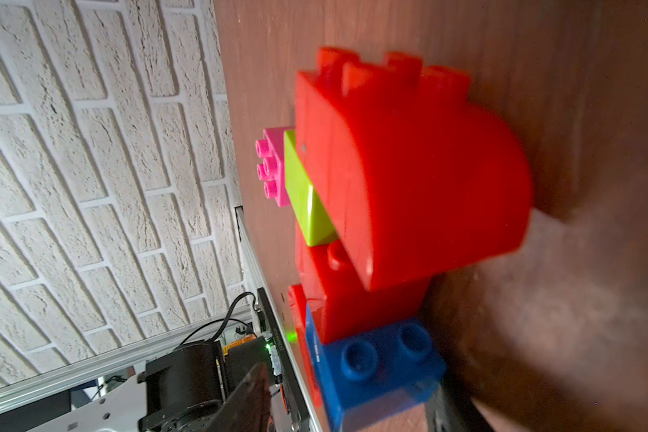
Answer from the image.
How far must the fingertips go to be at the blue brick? The blue brick is located 0.02 metres from the end effector's fingertips.
